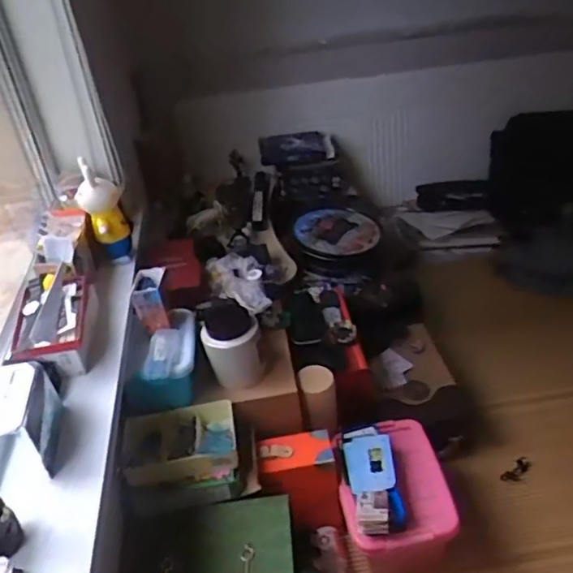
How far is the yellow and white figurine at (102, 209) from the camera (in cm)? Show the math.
Edges: (77, 157), (131, 257)
Real span ≈ 22.5 cm
Span in the image = sqrt((131 - 77)^2 + (257 - 157)^2) = 114 px
Focal length ≈ 580 px
Depth = focal length * real span / span in the image = 580 * 22.5 / 114 = 114.5 cm
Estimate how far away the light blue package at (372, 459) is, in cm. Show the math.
Edges: (368, 432), (368, 492)
Real span ≈ 11.3 cm
Span in the image = 492 - 432 = 60 px
Depth = focal length * real span / span in the image = 580 * 11.3 / 60 = 109.2 cm
